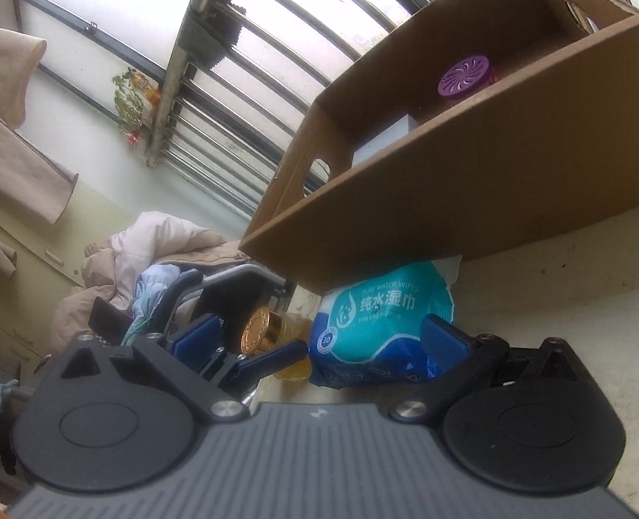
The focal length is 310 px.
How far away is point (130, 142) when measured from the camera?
1506 mm

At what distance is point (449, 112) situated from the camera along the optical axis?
0.482 feet

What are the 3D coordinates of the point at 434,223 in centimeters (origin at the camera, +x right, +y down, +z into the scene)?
(8.4, -2.6, 21.9)

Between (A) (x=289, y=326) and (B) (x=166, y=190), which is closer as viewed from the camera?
(A) (x=289, y=326)

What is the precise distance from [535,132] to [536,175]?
32 millimetres

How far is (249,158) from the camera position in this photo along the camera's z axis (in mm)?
1255

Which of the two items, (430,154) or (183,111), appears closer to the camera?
(430,154)

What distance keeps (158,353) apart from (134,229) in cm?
78.6

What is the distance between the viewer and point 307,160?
443 mm

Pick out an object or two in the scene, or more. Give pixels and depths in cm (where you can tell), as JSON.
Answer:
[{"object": "white box", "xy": [380, 143]}, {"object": "purple round air freshener", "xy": [464, 78], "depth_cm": 26.7}, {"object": "gold-lidded glass jar", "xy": [271, 331]}, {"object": "pack", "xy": [380, 318], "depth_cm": 20.9}]

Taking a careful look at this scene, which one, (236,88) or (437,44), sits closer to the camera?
(437,44)

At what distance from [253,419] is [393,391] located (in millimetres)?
213

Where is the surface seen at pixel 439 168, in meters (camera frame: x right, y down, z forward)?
(0.072, -0.054, 0.174)

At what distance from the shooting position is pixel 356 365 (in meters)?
0.219

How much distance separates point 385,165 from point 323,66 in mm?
710

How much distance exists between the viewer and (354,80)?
16.84 inches

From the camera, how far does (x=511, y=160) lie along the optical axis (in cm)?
15.0

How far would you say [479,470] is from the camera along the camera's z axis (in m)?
0.039
